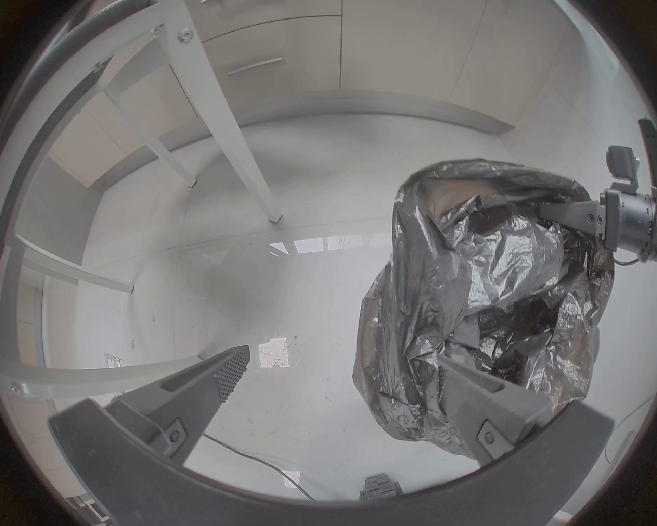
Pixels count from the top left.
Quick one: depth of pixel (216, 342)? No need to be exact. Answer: Looks like 0.32 meters.
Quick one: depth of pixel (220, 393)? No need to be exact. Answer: Looks like 0.06 meters.
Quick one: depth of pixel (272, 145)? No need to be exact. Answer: Looks like 0.47 meters.
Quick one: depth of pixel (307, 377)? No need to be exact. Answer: Looks like 0.30 meters.
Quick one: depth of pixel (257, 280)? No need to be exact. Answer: Looks like 0.35 meters.
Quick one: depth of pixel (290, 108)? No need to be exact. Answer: Looks like 0.48 meters.
